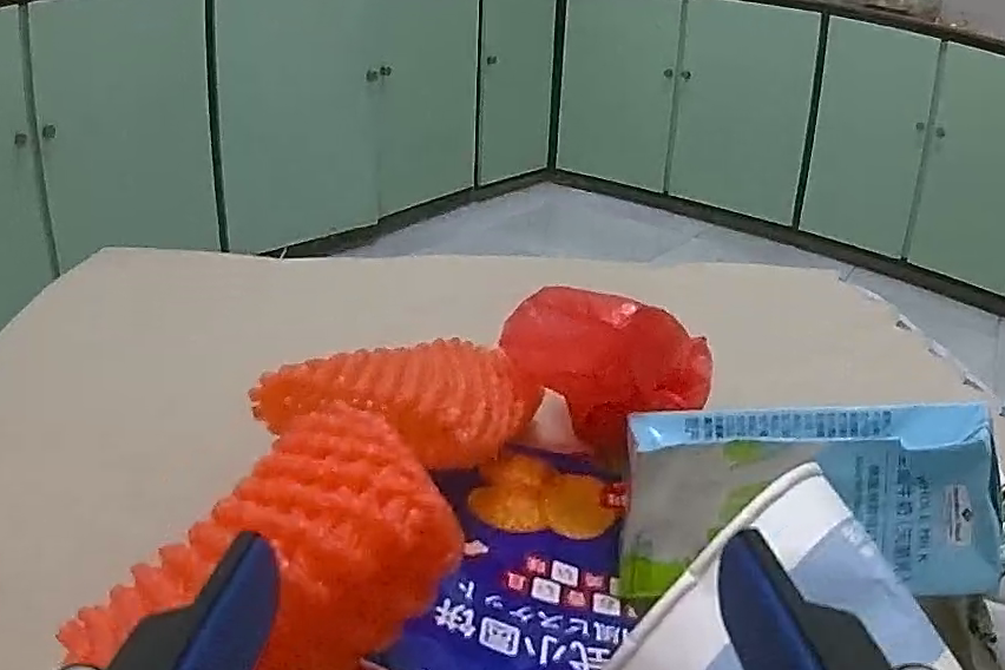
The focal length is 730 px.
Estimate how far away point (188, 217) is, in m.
1.540
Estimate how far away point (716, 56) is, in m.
2.091
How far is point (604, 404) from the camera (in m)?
0.238
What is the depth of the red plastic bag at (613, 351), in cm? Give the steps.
Actual size ~ 4.3 cm
Edge pixels: (564, 398), (660, 308)
Size in pixels = sqrt((660 - 564)**2 + (398 - 308)**2) = 132 px
Depth = focal length * actual size / size in pixels = 730 * 4.3 / 132 = 23.8 cm
